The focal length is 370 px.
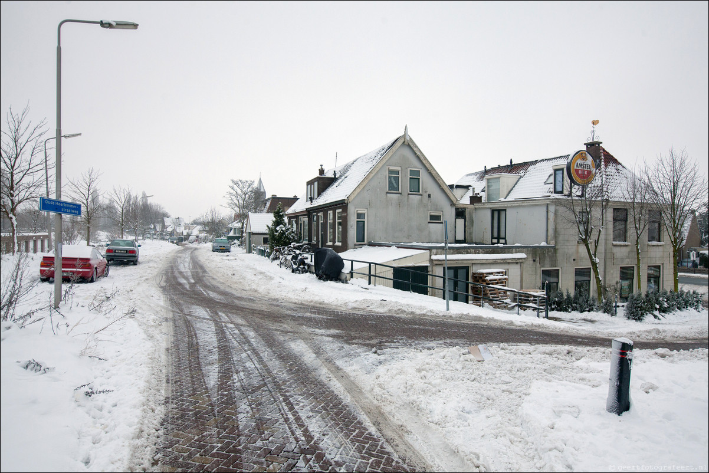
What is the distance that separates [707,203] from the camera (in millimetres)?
16266

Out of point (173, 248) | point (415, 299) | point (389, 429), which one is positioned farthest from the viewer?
point (173, 248)

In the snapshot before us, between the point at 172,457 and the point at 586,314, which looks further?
the point at 586,314

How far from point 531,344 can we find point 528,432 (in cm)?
410

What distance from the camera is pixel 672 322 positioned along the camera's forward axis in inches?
509

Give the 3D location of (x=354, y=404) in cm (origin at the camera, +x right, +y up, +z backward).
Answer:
(0, -223, -497)

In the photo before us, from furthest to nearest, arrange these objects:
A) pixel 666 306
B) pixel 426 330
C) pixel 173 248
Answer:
pixel 173 248, pixel 666 306, pixel 426 330

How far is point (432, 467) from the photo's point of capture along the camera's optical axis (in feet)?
12.0

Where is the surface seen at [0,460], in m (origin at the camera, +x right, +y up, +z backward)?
(-2.81, -1.78, -2.97)

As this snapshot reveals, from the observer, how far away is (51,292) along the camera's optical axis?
32.7 feet

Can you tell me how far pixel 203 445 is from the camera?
393 cm

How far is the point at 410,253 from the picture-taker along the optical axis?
1723 cm

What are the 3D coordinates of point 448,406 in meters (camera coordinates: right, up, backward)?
(1.23, -2.22, -4.91)

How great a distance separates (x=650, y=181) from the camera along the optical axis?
1722 centimetres

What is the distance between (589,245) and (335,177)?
17.8 meters

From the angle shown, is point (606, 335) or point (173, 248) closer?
point (606, 335)

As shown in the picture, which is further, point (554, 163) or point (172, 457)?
point (554, 163)

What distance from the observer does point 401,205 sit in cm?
2336

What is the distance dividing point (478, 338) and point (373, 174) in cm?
1552

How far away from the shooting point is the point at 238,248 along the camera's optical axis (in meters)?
57.7

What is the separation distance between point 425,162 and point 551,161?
860 centimetres

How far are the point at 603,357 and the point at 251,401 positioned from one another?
6129 millimetres

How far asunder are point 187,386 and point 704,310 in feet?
20.6
